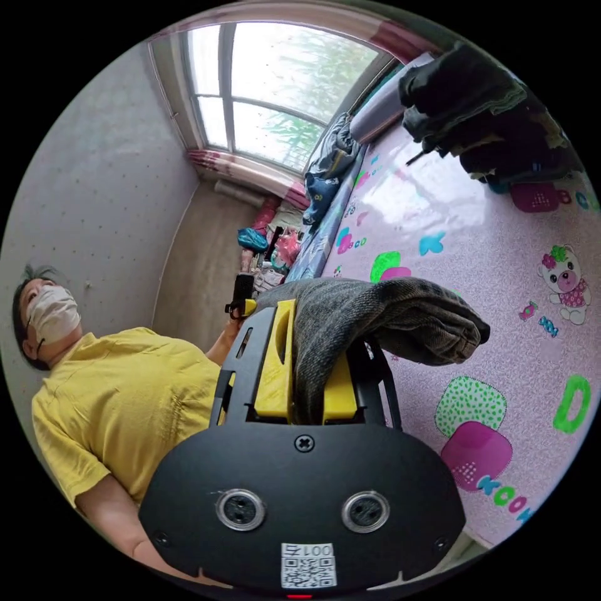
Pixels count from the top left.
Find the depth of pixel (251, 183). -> 238.7 cm.
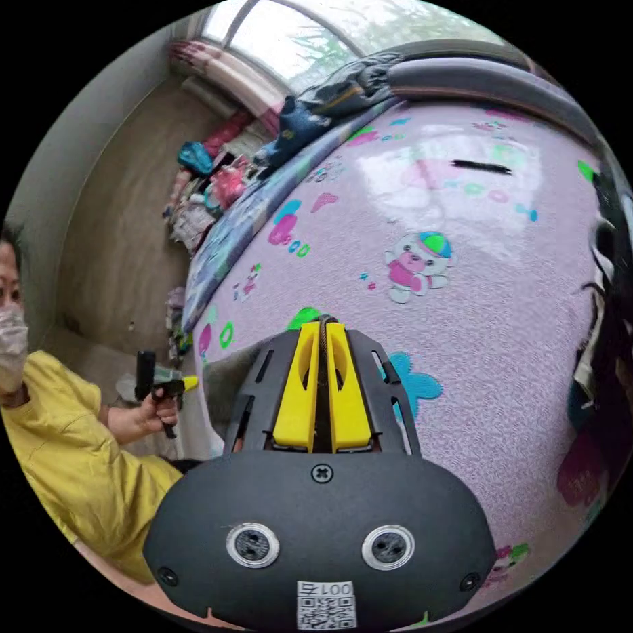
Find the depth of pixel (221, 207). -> 140.3 cm.
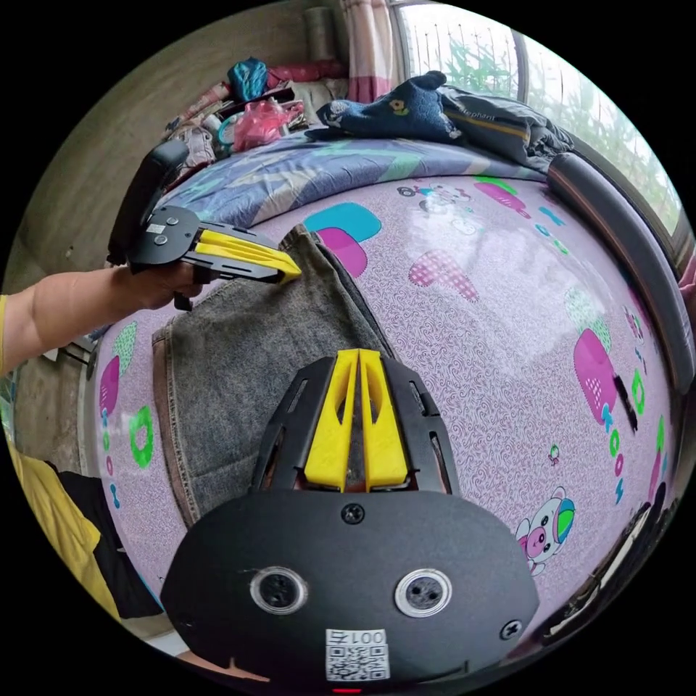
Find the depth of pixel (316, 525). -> 4.1 cm.
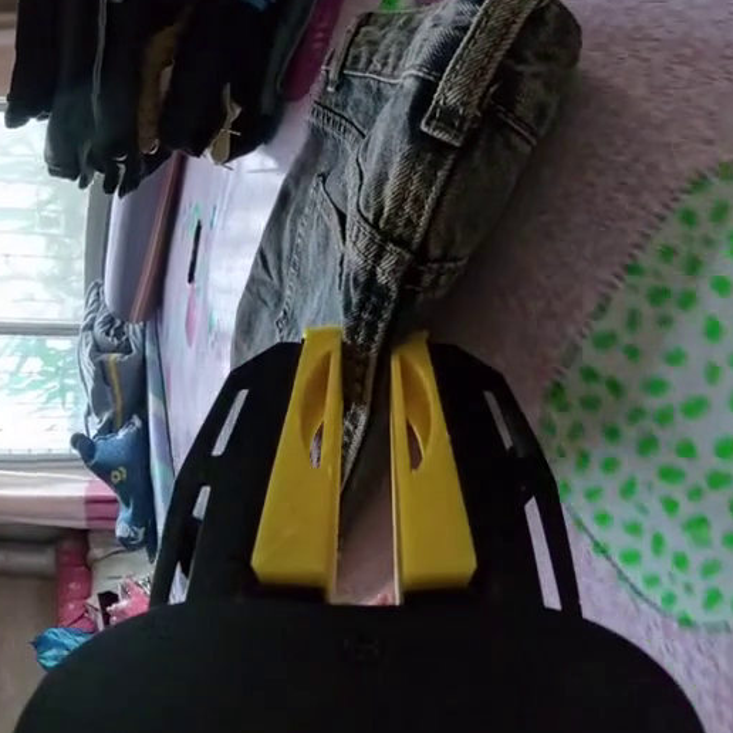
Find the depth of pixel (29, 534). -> 228.8 cm.
